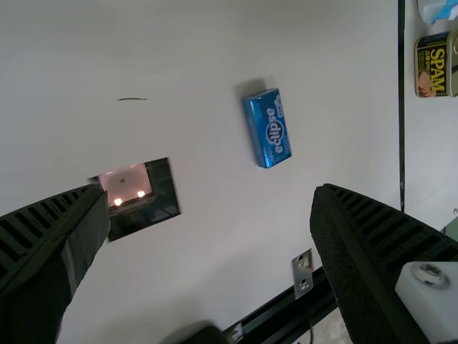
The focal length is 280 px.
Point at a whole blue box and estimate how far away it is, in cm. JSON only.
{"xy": [262, 107], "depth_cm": 28.0}
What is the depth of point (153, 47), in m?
0.234
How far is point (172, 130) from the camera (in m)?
0.256
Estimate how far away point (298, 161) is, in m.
0.348
